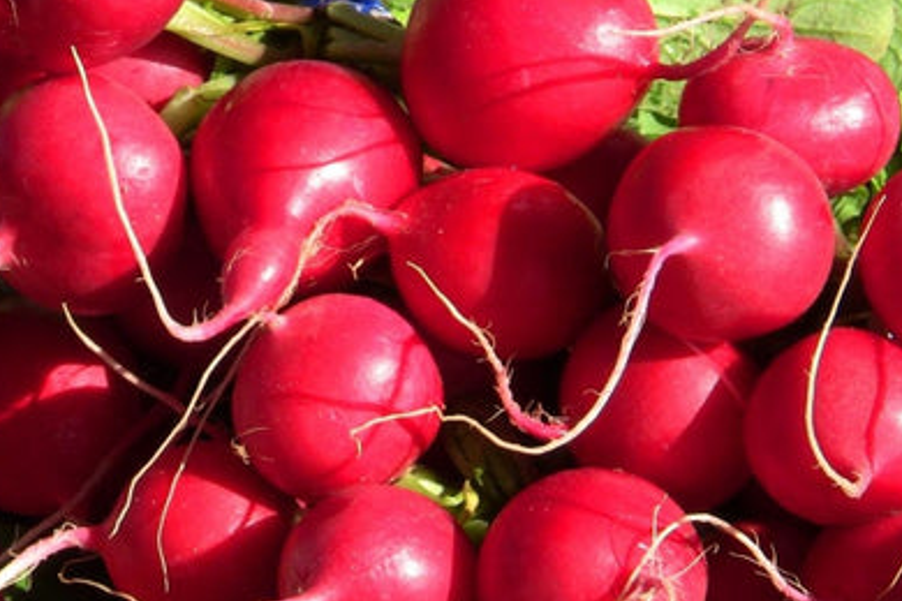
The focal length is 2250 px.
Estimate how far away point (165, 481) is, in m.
0.28
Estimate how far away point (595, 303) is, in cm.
28.5
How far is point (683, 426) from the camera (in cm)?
27.5
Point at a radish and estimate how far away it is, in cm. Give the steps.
Location: (530, 54)
Opposite edges: (401, 77), (752, 17)
Size in the image = √((752 − 401)² + (77 − 17)²) = 356 px
True size ≈ 4.5 cm
Depth = focal length × true size / size in the image = 2250 × 4.5 / 356 = 28.4 cm
